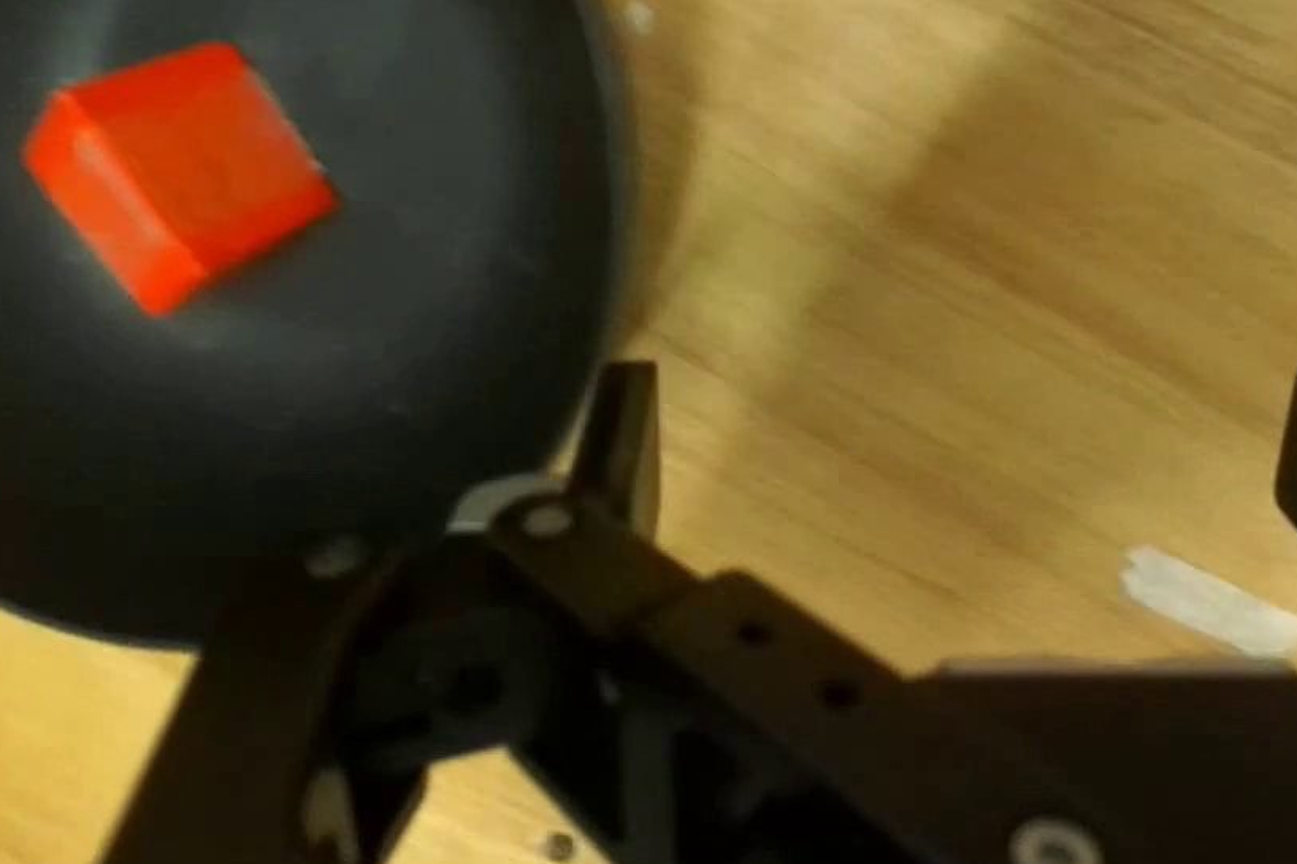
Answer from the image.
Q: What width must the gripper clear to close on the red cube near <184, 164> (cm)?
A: 5 centimetres wide.
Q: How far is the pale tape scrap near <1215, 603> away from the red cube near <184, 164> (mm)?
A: approx 227 millimetres
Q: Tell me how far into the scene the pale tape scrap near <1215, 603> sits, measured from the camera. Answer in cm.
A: That's 25 centimetres.
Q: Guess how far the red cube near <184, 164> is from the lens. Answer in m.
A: Its depth is about 0.22 metres.
